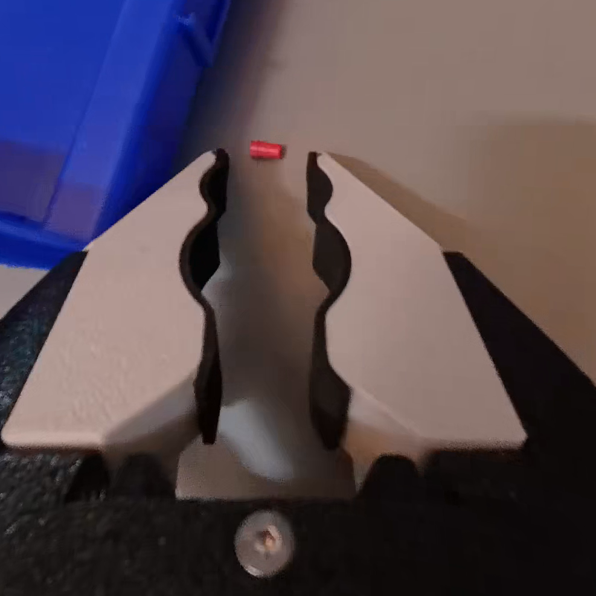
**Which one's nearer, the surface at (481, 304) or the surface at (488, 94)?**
the surface at (481, 304)

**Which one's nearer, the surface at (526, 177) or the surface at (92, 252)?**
the surface at (92, 252)

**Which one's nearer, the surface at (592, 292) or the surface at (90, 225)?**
the surface at (90, 225)

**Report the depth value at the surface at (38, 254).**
0.103 metres

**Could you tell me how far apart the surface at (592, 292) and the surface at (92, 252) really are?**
0.132 metres

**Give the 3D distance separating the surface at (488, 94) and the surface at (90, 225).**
0.125 metres

